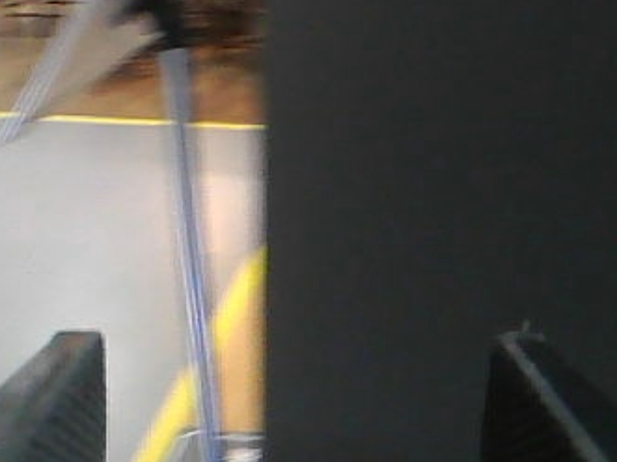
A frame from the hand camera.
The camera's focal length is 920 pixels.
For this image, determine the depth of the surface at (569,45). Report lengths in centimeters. About 44.0 cm from the camera.
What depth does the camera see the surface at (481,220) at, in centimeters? Maybe 48.7 cm.
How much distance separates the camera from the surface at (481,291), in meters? Looks like 0.502 m.
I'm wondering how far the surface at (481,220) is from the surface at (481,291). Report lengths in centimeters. approx 4.1 cm
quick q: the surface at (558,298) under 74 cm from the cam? Yes.
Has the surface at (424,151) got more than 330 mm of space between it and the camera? Yes.
